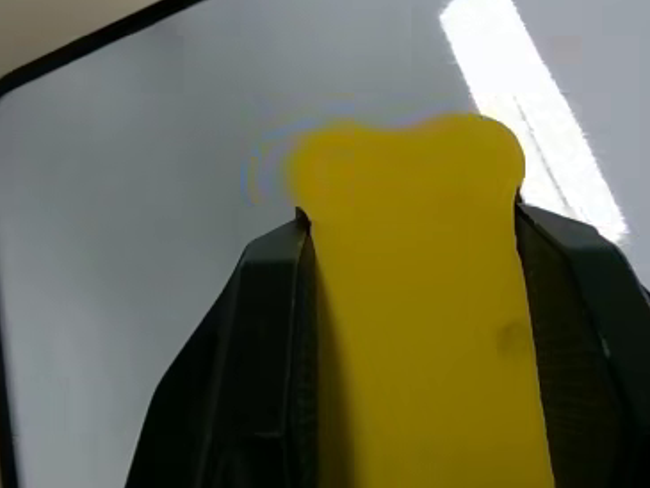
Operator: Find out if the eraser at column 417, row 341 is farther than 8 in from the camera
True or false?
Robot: False.
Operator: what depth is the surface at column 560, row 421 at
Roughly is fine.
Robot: Approximately 8 cm.
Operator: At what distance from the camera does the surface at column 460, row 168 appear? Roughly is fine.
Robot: I'd say 10 cm.
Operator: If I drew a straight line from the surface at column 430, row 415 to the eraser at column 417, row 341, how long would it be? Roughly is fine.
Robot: About 1 cm apart.
